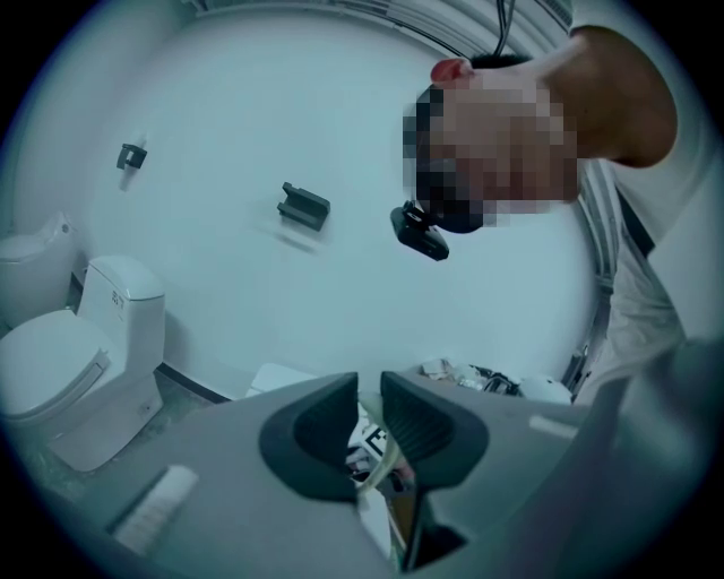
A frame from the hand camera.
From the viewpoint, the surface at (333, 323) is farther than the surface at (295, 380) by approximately 0.15m.
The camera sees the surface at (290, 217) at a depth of 0.59m.
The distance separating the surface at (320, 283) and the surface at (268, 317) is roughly 0.26m.
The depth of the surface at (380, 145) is 0.59m.
